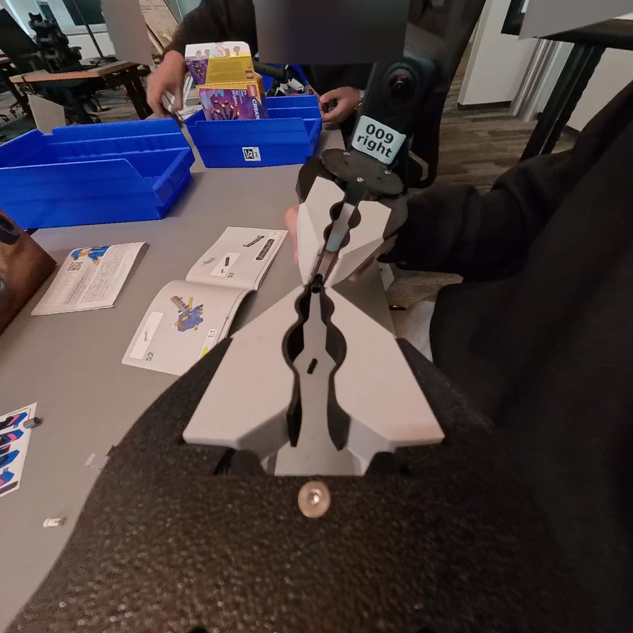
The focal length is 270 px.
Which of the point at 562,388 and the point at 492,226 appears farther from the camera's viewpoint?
the point at 492,226

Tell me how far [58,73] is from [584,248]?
3.636 meters

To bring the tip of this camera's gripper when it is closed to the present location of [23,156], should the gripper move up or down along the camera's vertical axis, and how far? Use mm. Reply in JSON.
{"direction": "up", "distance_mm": 286}

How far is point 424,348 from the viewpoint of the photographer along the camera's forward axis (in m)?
0.329

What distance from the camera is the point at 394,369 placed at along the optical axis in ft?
0.277

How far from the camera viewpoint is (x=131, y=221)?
471 millimetres

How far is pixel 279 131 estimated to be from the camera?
0.594 metres

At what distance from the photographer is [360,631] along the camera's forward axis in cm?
3.7

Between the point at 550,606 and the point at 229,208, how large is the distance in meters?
0.538

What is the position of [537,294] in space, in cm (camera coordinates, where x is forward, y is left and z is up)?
(22.7, -18.9, 1.8)

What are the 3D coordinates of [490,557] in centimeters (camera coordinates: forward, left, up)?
(4.3, -2.8, -3.9)

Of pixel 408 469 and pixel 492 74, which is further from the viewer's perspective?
pixel 492 74

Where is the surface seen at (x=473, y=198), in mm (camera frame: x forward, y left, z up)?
(317, -187, 141)

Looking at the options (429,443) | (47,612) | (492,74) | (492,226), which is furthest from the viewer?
(492,74)

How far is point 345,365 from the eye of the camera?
86 millimetres

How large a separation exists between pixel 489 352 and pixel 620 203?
0.142 meters

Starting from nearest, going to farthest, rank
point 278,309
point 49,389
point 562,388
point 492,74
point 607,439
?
point 278,309
point 607,439
point 562,388
point 49,389
point 492,74

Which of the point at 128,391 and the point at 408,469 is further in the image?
the point at 128,391

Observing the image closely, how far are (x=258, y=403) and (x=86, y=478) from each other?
0.789 ft

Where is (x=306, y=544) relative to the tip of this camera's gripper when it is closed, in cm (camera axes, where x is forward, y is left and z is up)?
(-10.8, 0.2, -5.2)

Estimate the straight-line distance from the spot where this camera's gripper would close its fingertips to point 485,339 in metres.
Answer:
0.198

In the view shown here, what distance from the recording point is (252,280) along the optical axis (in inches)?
13.62

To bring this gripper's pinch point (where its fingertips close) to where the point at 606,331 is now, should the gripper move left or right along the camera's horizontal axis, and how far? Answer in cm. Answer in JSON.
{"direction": "right", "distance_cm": 18.5}

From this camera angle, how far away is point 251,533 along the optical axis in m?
0.046

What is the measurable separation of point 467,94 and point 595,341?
13.575 ft

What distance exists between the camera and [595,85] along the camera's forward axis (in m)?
2.156

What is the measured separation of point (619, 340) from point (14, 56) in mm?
4326
